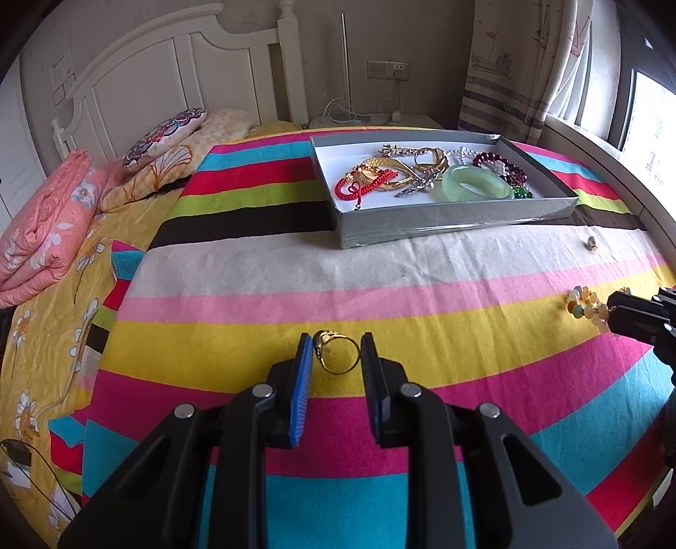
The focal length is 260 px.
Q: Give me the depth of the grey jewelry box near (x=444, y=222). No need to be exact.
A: approx. 19 cm
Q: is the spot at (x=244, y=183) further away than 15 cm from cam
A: yes
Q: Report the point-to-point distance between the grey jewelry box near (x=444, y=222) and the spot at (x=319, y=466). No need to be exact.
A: approx. 18 cm
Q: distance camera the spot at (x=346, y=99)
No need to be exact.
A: approx. 86 cm
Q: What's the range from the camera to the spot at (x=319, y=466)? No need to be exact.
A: approx. 10 cm
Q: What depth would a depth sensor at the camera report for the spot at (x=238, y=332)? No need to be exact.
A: approx. 15 cm
